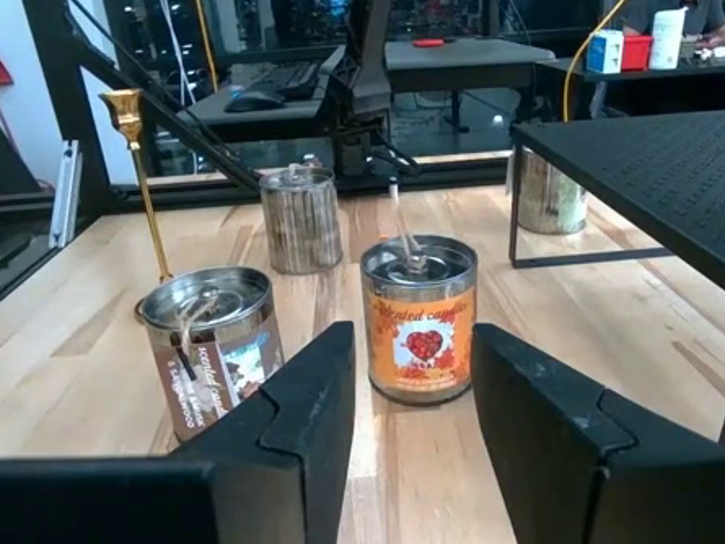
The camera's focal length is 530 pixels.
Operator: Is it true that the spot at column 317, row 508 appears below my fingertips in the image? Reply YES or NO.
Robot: YES
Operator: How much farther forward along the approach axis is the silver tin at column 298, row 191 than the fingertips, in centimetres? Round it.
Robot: 41 cm
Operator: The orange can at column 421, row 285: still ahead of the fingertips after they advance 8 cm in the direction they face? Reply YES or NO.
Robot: YES
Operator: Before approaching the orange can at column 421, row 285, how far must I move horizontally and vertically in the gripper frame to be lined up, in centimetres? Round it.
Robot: 2 cm to the right; 7 cm down
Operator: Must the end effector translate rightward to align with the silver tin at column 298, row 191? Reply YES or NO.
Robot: NO
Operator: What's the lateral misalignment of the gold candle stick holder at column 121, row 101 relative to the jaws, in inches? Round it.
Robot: 8 in to the left
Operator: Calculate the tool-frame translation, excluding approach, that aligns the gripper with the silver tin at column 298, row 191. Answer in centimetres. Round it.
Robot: 8 cm to the left; 7 cm down
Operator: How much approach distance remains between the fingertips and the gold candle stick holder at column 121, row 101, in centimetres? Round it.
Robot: 32 cm
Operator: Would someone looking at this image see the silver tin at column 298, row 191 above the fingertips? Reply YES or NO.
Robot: YES
